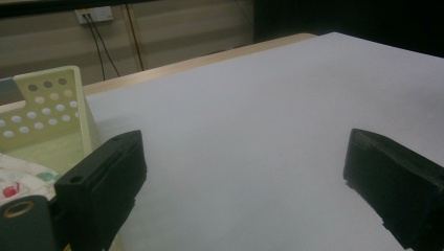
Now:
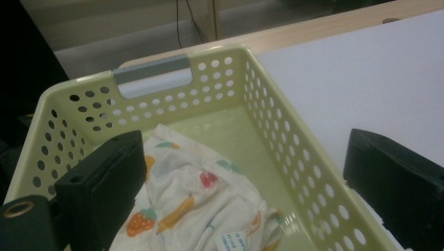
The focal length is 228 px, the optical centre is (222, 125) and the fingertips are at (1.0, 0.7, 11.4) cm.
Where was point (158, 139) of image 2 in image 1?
out of view
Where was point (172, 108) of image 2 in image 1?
[9, 133]
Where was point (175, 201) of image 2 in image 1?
out of view
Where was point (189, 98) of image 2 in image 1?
[28, 122]
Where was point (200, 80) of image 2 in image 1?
[35, 102]
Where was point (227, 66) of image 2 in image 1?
[64, 87]
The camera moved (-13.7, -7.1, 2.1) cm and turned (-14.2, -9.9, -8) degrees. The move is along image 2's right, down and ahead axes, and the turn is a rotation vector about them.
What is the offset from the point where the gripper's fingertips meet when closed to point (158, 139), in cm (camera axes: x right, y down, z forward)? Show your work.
Same point in image 1: out of view, so can't triangulate
Estimated depth ≈ 26.0 cm
Right of the camera = (x − centre x) × depth / focal length = (158 − 222) × 26.0 / 228 = -7.3 cm
Down from the camera = (y − centre y) × depth / focal length = (139 − 125) × 26.0 / 228 = 1.6 cm
Offset = (right, down, depth) − fingertips = (-7.3, 1.6, 26.0) − (1.0, 0.7, 11.4) = (-8.3, 0.9, 14.6) cm
Would closing now pinch that exact spot? no
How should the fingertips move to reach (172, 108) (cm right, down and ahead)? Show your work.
Same point in image 1: (9, 133)
Lens distortion: small
Without the rotation = (9, 133) rotated by (14.2, 9.9, 8) degrees = (72, 54)
Shift in x = 72 − 172 = -100 px
Pixels from centre = 72 − 222 = -150 px
Depth = (focal length × move right − pixels from centre × move ahead) / shift = (228 × (-13.7) − (-150) × 2.1) / (-100) = (-3123.6 − (-315)) / (-100) = -2808.6 / (-100) = 28.1 cm
Right of the camera = (x − centre x) × depth / focal length = (172 − 222) × 28.1 / 228 = -6.2 cm
Down from the camera = (y − centre y) × depth / focal length = (108 − 125) × 28.1 / 228 = -2.1 cm
Offset = (right, down, depth) − fingertips = (-6.2, -2.1, 28.1) − (1.0, 0.7, 11.4) = (-7.2, -2.8, 16.7) cm
Would closing now pinch that exact spot? no
